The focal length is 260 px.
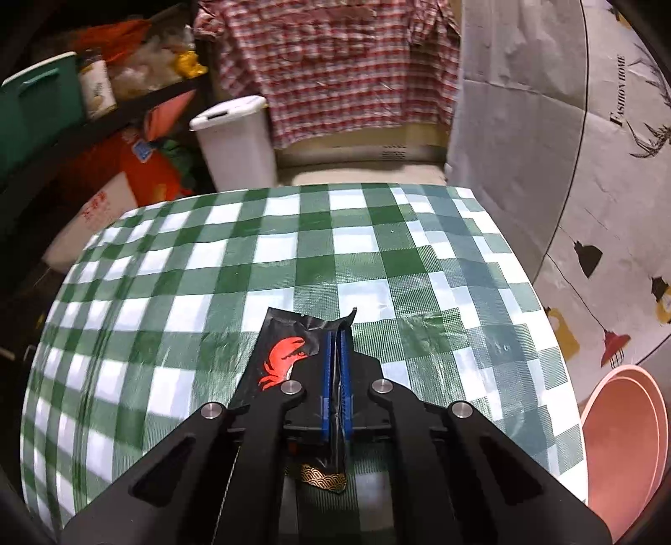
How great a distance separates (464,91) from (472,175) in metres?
0.280

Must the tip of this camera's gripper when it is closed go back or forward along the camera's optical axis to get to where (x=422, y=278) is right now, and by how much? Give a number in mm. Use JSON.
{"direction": "forward", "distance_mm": 36}

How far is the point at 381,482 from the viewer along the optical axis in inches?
3.49

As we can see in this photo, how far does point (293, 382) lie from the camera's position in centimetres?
8.0

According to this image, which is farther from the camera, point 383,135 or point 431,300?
point 383,135

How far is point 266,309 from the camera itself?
15.7 cm

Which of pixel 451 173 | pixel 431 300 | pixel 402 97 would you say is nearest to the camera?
pixel 431 300

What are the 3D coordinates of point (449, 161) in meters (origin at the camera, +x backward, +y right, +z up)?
(-0.789, 0.406, 0.405)

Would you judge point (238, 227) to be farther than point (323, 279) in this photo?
Yes

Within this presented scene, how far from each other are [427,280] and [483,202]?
24.29 inches

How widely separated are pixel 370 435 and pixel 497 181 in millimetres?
683

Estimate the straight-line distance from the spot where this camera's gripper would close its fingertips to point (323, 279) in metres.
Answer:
0.055

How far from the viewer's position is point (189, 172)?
71.0 cm

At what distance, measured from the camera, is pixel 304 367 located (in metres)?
0.093

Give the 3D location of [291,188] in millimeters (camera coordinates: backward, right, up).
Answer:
(-255, -45, 91)

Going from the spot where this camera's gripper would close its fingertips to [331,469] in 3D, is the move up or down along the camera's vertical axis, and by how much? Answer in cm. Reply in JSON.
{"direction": "down", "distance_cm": 4.4}

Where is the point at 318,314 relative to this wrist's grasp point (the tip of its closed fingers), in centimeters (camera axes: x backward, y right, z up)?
(-2.5, -1.1, 1.3)

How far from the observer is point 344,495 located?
8.5 cm

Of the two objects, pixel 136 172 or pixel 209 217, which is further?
pixel 136 172

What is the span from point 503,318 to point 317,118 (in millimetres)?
833

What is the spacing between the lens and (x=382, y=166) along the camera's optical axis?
955 millimetres

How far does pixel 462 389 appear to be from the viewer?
114mm

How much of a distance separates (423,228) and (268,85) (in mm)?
753

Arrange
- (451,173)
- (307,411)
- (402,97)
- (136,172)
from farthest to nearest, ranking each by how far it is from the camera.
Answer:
(451,173), (402,97), (136,172), (307,411)

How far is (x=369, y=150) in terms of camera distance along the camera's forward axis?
3.028 ft

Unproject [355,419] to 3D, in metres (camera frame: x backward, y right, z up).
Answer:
(-0.068, 0.006, -0.043)

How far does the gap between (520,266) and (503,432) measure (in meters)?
0.134
